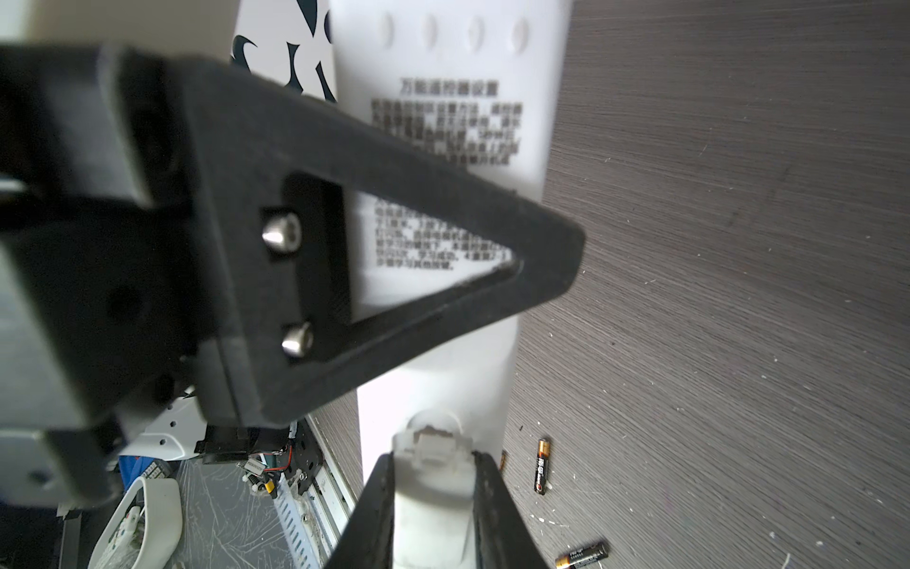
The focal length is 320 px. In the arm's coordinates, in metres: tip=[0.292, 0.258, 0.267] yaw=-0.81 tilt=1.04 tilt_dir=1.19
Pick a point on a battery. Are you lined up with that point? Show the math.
Battery: pixel (541, 443)
Where the gripper would land if lowered straight down: (432, 470)
Error right in the image ≈ -0.045 m (measured in the arm's xy plane; from this camera angle, the point appears right of the landing spot)
Error up in the image ≈ 0.007 m
Image right, in the arm's axes = (cos(yaw), sin(yaw)) = (cos(-0.81), sin(-0.81)) = (0.689, -0.724)
Image up, in the arm's axes = (-sin(yaw), cos(yaw)) = (0.724, 0.689)
Move = error right · image right + error up · image up = -0.045 · (0.689, -0.724) + 0.007 · (0.724, 0.689) = (-0.026, 0.037) m
Goal = tip + move = (0.292, 0.258) + (-0.026, 0.037) = (0.266, 0.295) m
Length of the move = √((-0.026)² + 0.037²) = 0.045 m
Lined up (within 0.02 m)? 0.045 ≥ 0.02, so no
